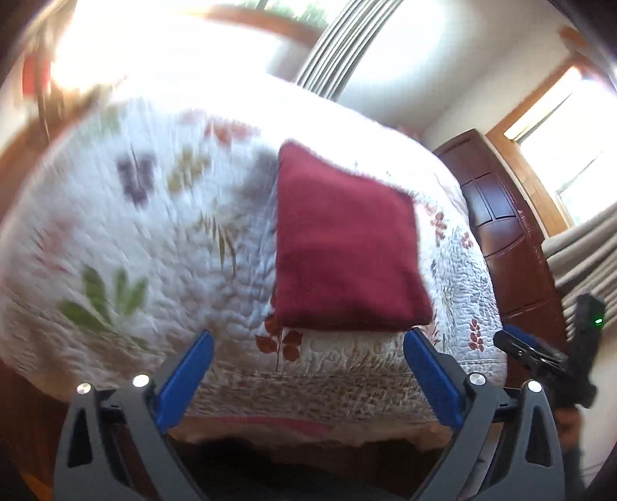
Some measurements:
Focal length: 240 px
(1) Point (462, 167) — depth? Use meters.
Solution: 1.267 meters
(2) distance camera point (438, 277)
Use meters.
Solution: 0.597 meters
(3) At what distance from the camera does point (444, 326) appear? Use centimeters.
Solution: 54.2 centimeters
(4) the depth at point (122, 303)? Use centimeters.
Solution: 22.1 centimeters
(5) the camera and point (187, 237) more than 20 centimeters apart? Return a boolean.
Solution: true
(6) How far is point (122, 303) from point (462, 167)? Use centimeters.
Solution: 178.8 centimeters
